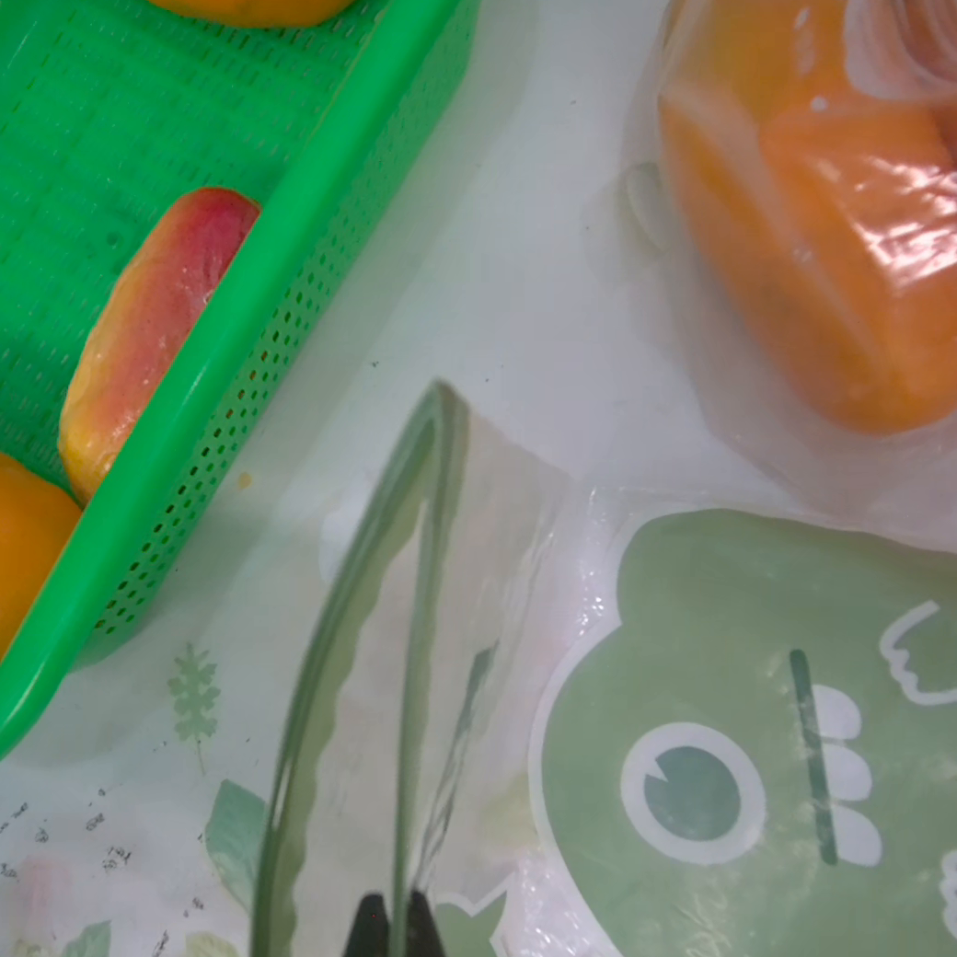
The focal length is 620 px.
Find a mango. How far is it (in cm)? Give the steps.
Location: (164, 289)
Endpoints: (63, 460), (223, 190)
Apparent size = √((223 − 63)² + (460 − 190)²) = 314 px
Actual size ≈ 10.5 cm
Depth = focal length × actual size ÷ apparent size = 620 × 10.5 ÷ 314 = 20.7 cm
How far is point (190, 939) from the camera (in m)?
0.23
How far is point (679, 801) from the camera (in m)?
0.21
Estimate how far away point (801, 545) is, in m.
0.21
